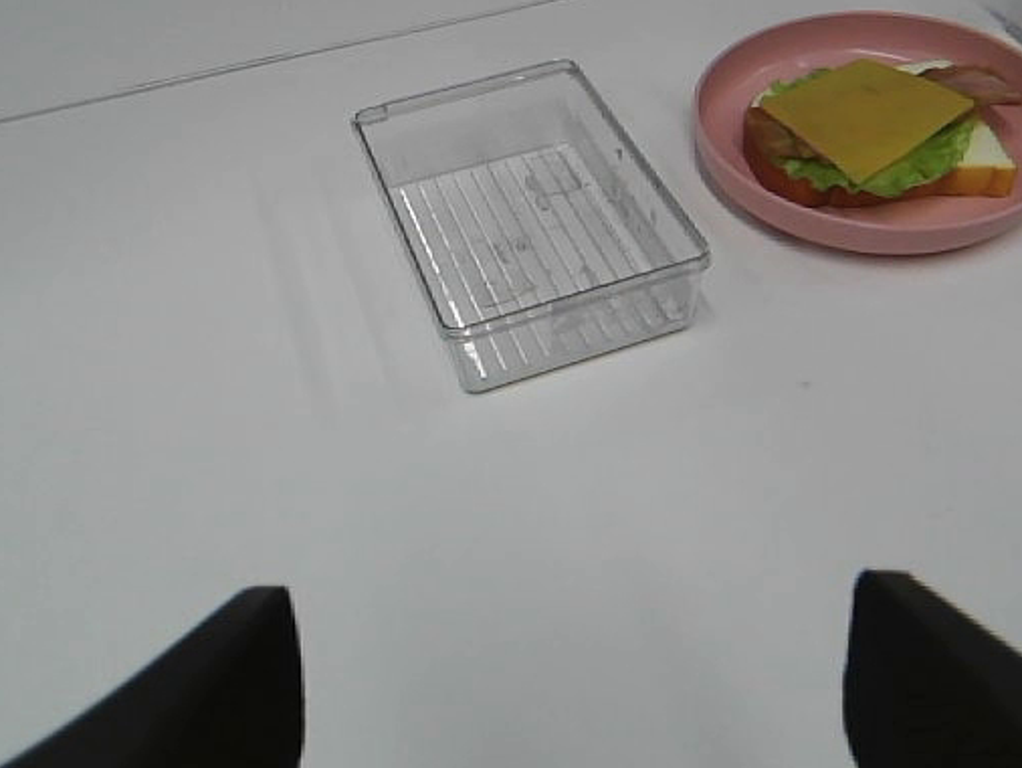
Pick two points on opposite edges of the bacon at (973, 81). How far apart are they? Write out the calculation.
Actual size: about 4.5 cm
Edges: (945, 67), (1015, 103)
Size in the image = sqrt((1015 - 945)^2 + (103 - 67)^2) = 79 px
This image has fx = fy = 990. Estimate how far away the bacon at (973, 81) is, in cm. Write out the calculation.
Depth = focal length * actual size / size in the image = 990 * 4.5 / 79 = 56.4 cm
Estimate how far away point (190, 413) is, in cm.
47.5
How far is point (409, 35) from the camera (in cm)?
69.8
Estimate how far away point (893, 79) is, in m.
0.575
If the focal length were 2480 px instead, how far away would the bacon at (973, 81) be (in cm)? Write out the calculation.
Depth = focal length * actual size / size in the image = 2480 * 4.5 / 79 = 141.3 cm
